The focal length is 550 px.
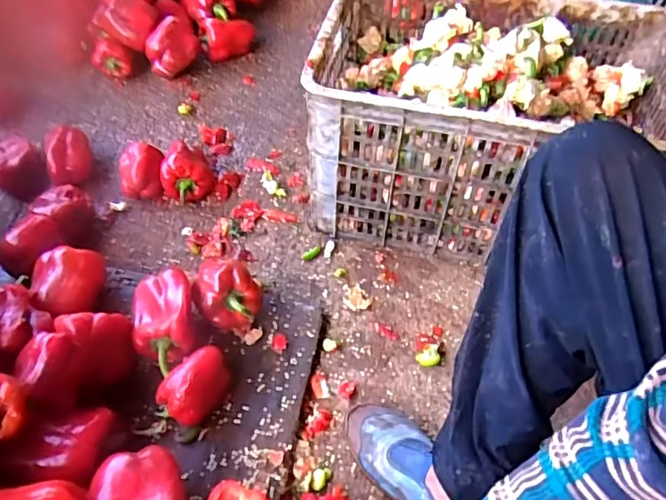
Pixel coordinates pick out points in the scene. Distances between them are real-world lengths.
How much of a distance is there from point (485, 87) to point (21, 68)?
3.072 feet

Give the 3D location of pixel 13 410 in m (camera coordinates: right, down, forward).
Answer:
(-0.328, 0.165, 0.561)

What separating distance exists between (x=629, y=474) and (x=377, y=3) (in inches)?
33.44

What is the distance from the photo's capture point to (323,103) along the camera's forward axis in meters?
0.71

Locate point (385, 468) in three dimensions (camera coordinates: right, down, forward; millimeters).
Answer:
(61, 254, 636)

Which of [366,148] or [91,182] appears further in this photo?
[91,182]

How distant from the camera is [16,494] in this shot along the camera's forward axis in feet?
1.70

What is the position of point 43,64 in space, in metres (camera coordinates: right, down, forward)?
(-0.604, -0.388, 1.140)

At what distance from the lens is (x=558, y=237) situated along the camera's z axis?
0.46 meters

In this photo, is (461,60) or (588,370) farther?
(461,60)

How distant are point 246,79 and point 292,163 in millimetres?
311

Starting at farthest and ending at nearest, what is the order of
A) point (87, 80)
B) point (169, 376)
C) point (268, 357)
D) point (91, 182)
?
point (87, 80) → point (91, 182) → point (268, 357) → point (169, 376)

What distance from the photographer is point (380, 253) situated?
898 mm

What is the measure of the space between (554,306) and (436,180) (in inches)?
12.98

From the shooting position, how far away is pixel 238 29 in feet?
4.12

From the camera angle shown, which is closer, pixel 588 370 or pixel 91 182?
pixel 588 370

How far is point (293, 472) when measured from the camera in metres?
0.67

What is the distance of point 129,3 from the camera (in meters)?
1.19

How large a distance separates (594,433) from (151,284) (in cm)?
57.9

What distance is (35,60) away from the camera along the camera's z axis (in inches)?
44.72

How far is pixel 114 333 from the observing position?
69.2 cm

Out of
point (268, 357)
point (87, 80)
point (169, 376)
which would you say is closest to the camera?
point (169, 376)

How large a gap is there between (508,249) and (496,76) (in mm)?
356
